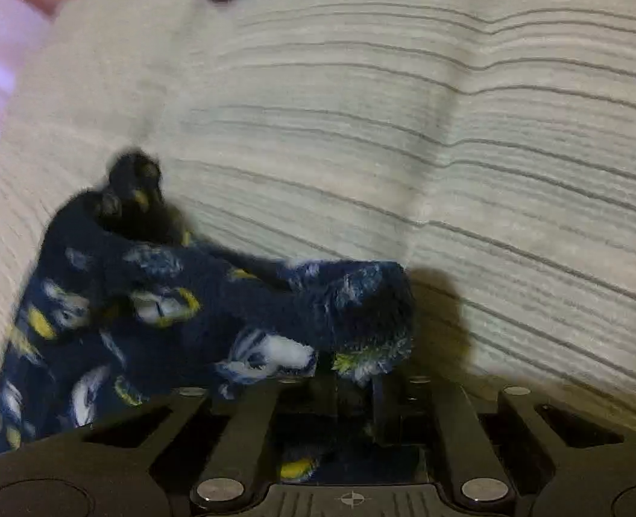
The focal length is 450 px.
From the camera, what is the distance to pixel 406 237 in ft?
0.570

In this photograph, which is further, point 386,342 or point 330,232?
point 330,232

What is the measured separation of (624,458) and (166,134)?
352mm

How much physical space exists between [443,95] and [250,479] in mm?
168

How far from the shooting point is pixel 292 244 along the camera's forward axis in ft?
0.676

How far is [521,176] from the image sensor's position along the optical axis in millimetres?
148

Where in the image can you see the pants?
[160, 310]

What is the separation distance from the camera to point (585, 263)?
127mm

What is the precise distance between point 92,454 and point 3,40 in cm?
178.3

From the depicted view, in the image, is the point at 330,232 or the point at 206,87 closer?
the point at 330,232

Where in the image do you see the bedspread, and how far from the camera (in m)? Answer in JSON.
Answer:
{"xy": [563, 135], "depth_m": 0.140}

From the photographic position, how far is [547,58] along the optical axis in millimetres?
151

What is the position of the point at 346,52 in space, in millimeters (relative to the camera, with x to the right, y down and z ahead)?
(14, -108, 219)

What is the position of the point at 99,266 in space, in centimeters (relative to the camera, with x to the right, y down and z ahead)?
(-10.4, 0.4, 19.6)

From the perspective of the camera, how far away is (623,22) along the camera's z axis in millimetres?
131

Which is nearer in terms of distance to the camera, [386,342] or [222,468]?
[222,468]

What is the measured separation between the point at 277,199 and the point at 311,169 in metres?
0.023

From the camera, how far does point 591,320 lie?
122 mm

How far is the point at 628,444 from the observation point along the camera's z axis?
6.0 centimetres
